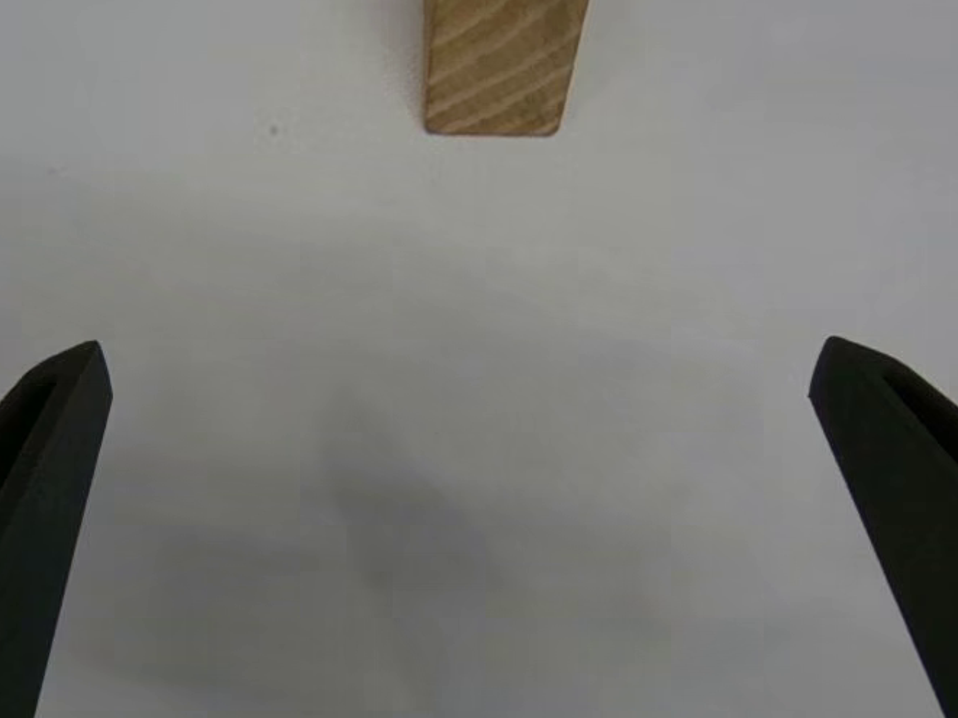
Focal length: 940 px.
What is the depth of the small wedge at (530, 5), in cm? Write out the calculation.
Physical size ~ 2.6 cm
Opposite edges: (424, 5), (588, 6)
Size in pixels = sqrt((588 - 424)**2 + (6 - 5)**2) = 164 px
Distance from the camera = focal length * physical size / size in pixels = 940 * 2.6 / 164 = 14.9 cm
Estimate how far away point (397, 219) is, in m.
0.17
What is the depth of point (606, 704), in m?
0.19
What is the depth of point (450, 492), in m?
0.18
